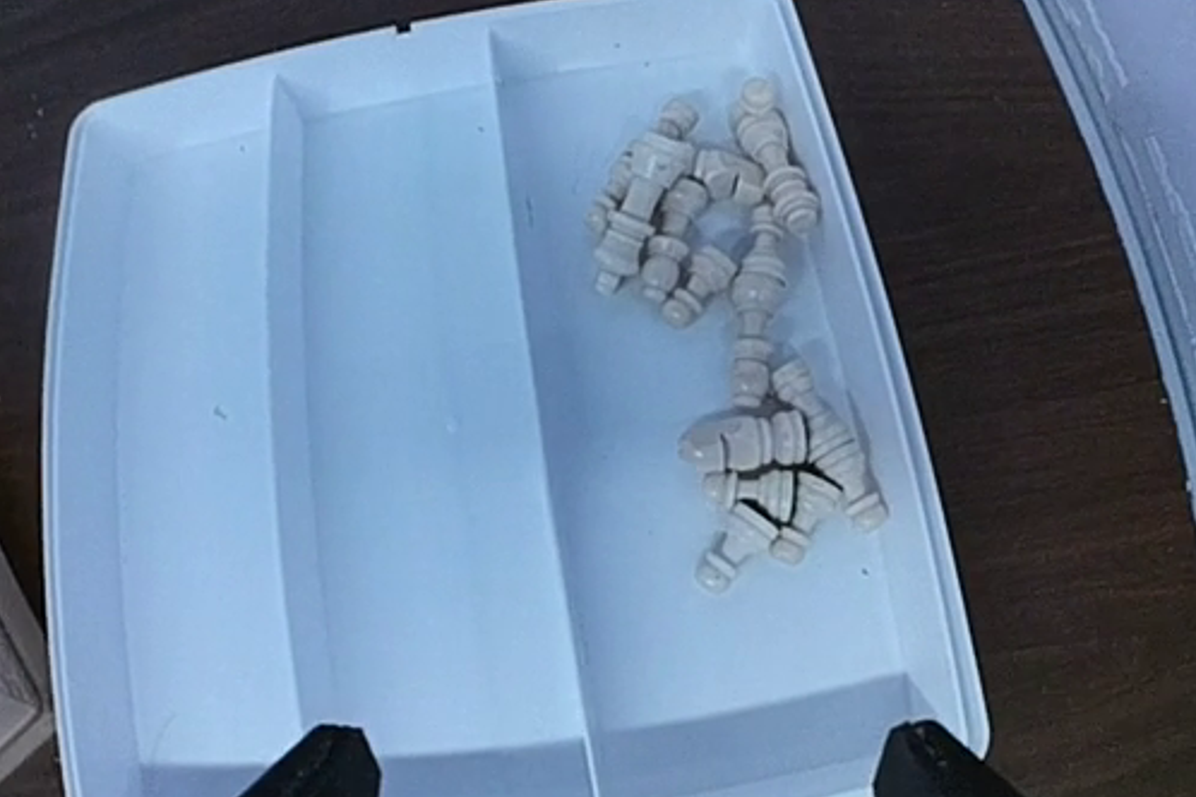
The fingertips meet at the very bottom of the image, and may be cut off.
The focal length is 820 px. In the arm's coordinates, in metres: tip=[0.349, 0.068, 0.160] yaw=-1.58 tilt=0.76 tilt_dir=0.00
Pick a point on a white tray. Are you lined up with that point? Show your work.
White tray: pixel (368, 486)
Going straight down, the gripper lands at: (631, 691)
Gap right in the picture ≈ -0.084 m
Gap up in the picture ≈ 0.064 m
Picture right, in the arm's axes = (cos(yaw), sin(yaw)) = (cos(-1.58), sin(-1.58)) = (-0.009, -1.000)
Picture up, in the arm's axes = (-sin(yaw), cos(yaw)) = (1.000, -0.009)
Move = gap right · picture right + gap up · picture up = -0.084 · (-0.009, -1.000) + 0.064 · (1.000, -0.009) = (0.065, 0.083) m
Target = tip + move = (0.349, 0.068) + (0.065, 0.083) = (0.414, 0.151) m
Distance to move = √(0.065² + 0.083²) = 0.105 m
Lined up (within 0.02 m)? 0.105 ≥ 0.02, so no
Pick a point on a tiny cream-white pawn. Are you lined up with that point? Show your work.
Tiny cream-white pawn: pixel (709, 274)
Going straight down, the gripper lands at: (631, 691)
Gap right in the picture ≈ 0.028 m
Gap up in the picture ≈ 0.130 m
Picture right, in the arm's axes = (cos(yaw), sin(yaw)) = (cos(-1.58), sin(-1.58)) = (-0.009, -1.000)
Picture up, in the arm's axes = (-sin(yaw), cos(yaw)) = (1.000, -0.009)
Move = gap right · picture right + gap up · picture up = 0.028 · (-0.009, -1.000) + 0.130 · (1.000, -0.009) = (0.130, -0.029) m
Target = tip + move = (0.349, 0.068) + (0.130, -0.029) = (0.479, 0.039) m
Distance to move = √(0.130² + (-0.029)²) = 0.133 m
Lined up (within 0.02 m)? 0.133 ≥ 0.02, so no
